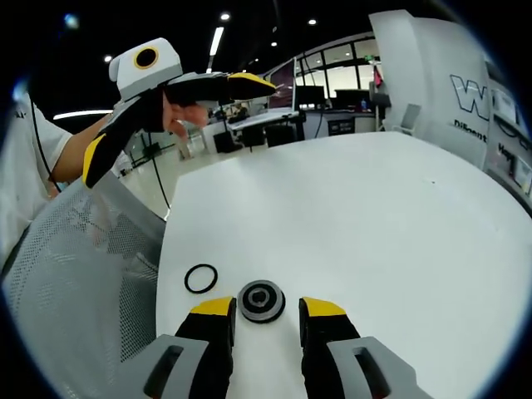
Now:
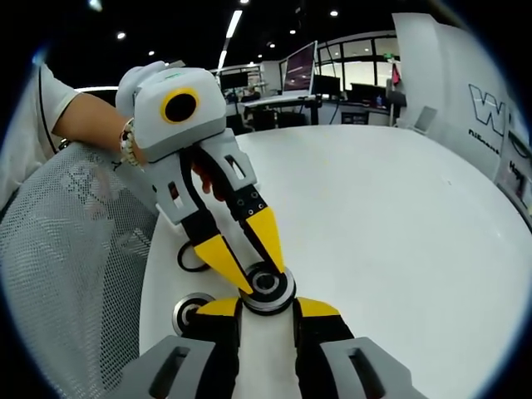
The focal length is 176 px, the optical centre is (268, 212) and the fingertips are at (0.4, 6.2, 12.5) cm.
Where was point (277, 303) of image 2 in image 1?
[270, 312]
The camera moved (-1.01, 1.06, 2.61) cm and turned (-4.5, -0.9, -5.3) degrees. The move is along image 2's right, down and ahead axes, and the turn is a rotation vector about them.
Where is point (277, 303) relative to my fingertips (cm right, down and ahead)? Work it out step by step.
Same point in image 1: (270, 312)
Lens distortion: too large to triangulate
Depth ≈ 10.9 cm
Right of the camera ≈ 0.6 cm
Down from the camera ≈ 6.2 cm
From the fingertips = (right, down, depth) − fingertips = (0.6, 6.2, 10.9) − (0.4, 6.2, 12.5) = (0.2, 0.0, -1.6) cm
Would the fingertips close on that exact spot? yes
